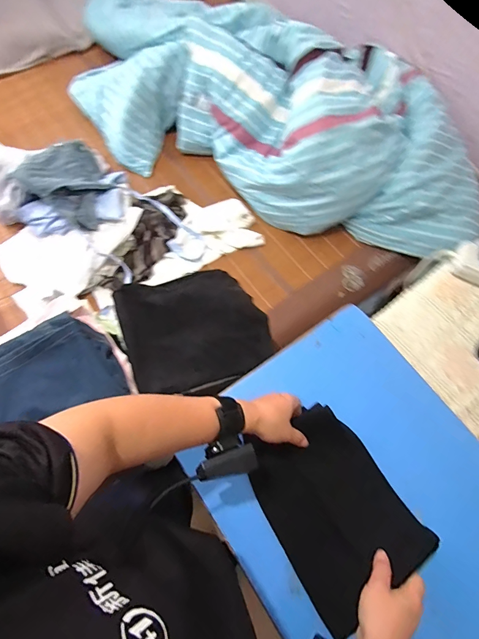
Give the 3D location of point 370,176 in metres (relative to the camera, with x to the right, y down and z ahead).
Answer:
(0.363, -0.397, 0.945)

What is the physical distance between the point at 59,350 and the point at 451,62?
1.379 m

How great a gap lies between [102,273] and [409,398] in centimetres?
85.4

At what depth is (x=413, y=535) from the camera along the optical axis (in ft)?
1.497

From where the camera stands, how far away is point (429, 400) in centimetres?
58.9

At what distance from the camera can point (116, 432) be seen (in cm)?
31.5

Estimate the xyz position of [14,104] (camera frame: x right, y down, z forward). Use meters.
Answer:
(-0.883, -0.842, 1.309)

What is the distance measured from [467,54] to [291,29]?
21.23 inches

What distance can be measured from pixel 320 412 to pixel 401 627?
0.799 feet

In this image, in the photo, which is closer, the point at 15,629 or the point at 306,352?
the point at 15,629

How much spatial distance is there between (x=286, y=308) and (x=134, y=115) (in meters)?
0.811

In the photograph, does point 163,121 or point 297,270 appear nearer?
point 297,270

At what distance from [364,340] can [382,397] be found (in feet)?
0.349

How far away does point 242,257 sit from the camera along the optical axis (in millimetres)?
1046

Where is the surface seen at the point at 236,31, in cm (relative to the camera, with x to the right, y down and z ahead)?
(-1.3, -97.6, 113.8)

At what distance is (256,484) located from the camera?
1.675 feet

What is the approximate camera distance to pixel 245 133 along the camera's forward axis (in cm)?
106.3

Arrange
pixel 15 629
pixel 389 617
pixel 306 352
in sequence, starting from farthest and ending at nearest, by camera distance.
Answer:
pixel 306 352 → pixel 389 617 → pixel 15 629

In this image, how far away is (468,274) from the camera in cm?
63.9

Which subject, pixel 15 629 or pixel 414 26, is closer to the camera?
pixel 15 629

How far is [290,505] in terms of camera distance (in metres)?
0.491

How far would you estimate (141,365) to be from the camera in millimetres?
673

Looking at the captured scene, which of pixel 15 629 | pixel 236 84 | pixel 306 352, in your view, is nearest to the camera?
pixel 15 629
